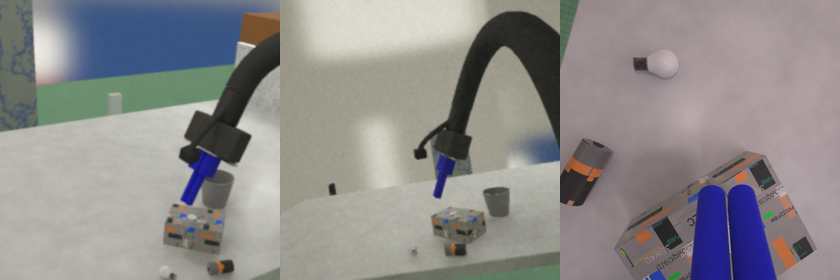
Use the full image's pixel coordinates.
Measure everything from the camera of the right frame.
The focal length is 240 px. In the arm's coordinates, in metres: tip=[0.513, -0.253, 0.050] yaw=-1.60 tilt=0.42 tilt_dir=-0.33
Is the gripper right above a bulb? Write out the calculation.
Bulb: pixel (657, 63)
Where the gripper would land: (704, 167)
Gap right in the image: about -0.040 m
Gap up in the image: about 0.091 m
Image right, in the arm's axes = (cos(yaw), sin(yaw)) = (cos(-1.60), sin(-1.60)) = (-0.029, -1.000)
Image up, in the arm's axes = (-sin(yaw), cos(yaw)) = (1.000, -0.029)
Move = gap right * image right + gap up * image up = -0.040 * (-0.029, -1.000) + 0.091 * (1.000, -0.029) = (0.092, 0.037) m
Goal = tip + move = (0.513, -0.253) + (0.092, 0.037) = (0.605, -0.216) m
Distance to move = sqrt(0.092^2 + 0.037^2) = 0.099 m
Lined up (within 0.02 m)? 0.099 >= 0.02, so no
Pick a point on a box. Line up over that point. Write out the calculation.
Box: pixel (673, 219)
Where the gripper would land: (704, 167)
Gap right in the image: about -0.027 m
Gap up in the image: about -0.028 m
Image right, in the arm's axes = (cos(yaw), sin(yaw)) = (cos(-1.60), sin(-1.60)) = (-0.029, -1.000)
Image up, in the arm's axes = (-sin(yaw), cos(yaw)) = (1.000, -0.029)
Move = gap right * image right + gap up * image up = -0.027 * (-0.029, -1.000) + (-0.028) * (1.000, -0.029) = (-0.027, 0.028) m
Goal = tip + move = (0.513, -0.253) + (-0.027, 0.028) = (0.486, -0.225) m
Distance to move = sqrt((-0.027)^2 + 0.028^2) = 0.039 m
Already lined up (within 0.02 m)? 0.039 >= 0.02, so no
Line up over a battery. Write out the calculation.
Battery: pixel (581, 172)
Where the gripper would land: (704, 167)
Gap right in the image: about -0.099 m
Gap up in the image: about 0.002 m
Image right, in the arm's axes = (cos(yaw), sin(yaw)) = (cos(-1.60), sin(-1.60)) = (-0.029, -1.000)
Image up, in the arm's axes = (-sin(yaw), cos(yaw)) = (1.000, -0.029)
Move = gap right * image right + gap up * image up = -0.099 * (-0.029, -1.000) + 0.002 * (1.000, -0.029) = (0.005, 0.099) m
Goal = tip + move = (0.513, -0.253) + (0.005, 0.099) = (0.518, -0.154) m
Distance to move = sqrt(0.005^2 + 0.099^2) = 0.099 m
Already lined up (within 0.02 m)? 0.099 >= 0.02, so no
